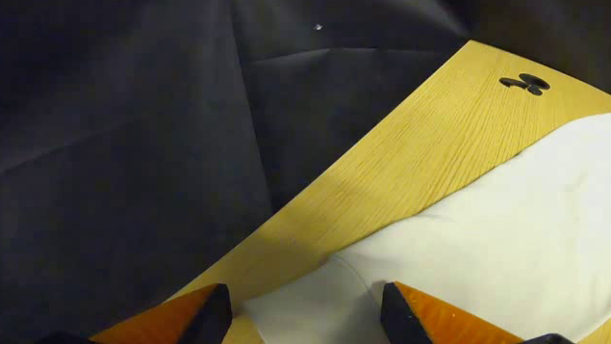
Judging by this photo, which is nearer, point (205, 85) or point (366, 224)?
point (366, 224)

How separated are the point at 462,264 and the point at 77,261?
2.008 ft

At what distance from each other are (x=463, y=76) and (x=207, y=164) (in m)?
0.448

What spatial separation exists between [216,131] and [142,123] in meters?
0.132

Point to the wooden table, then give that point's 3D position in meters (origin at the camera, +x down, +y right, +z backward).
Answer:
[407,144], at (-0.028, 0.090, -0.261)

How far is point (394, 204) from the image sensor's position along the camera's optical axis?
0.208m

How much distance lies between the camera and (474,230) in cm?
18.0

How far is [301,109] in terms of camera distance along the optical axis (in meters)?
0.550

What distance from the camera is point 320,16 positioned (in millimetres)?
474

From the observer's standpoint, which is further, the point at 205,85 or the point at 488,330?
the point at 205,85

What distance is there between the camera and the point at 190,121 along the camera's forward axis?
0.485 metres

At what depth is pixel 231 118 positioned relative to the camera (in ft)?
1.705

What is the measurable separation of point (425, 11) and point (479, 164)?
39.3 centimetres

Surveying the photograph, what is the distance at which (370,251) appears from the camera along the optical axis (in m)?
0.172

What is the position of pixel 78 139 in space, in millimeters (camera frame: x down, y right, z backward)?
(-53, -347, -376)

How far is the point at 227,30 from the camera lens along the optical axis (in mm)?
445

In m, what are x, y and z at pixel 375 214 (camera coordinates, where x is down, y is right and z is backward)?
(0.033, 0.047, -0.203)

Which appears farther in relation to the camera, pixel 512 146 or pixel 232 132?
pixel 232 132
